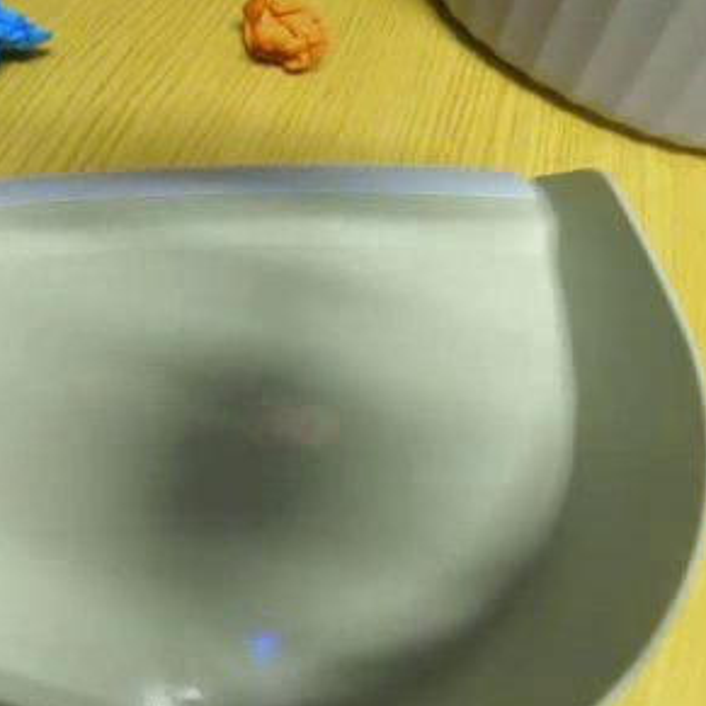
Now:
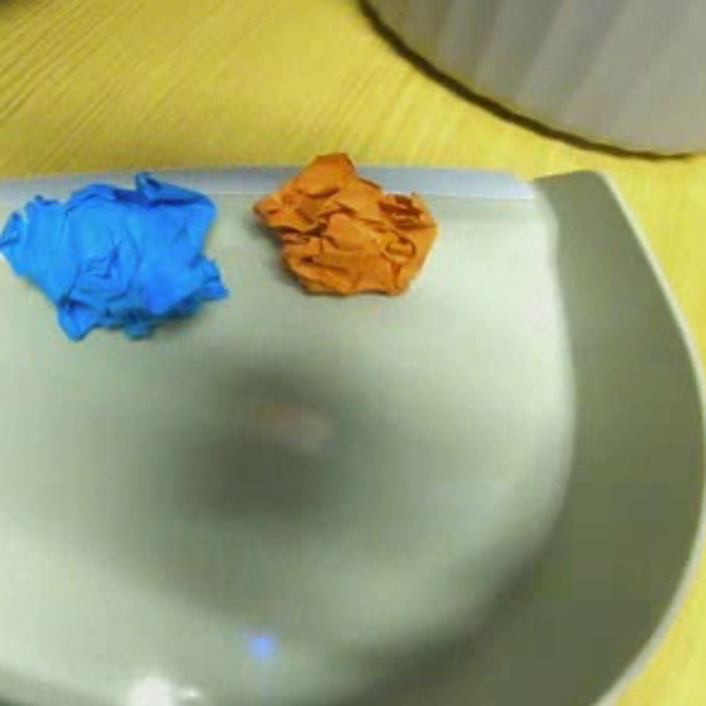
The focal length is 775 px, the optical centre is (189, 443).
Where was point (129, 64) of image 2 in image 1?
[199, 68]
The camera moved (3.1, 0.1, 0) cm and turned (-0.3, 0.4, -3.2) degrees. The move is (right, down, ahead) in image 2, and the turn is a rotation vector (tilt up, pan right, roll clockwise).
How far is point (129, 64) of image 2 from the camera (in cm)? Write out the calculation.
Match in image 1: (199, 68)
Lens distortion: too large to triangulate
Depth ≈ 24.3 cm
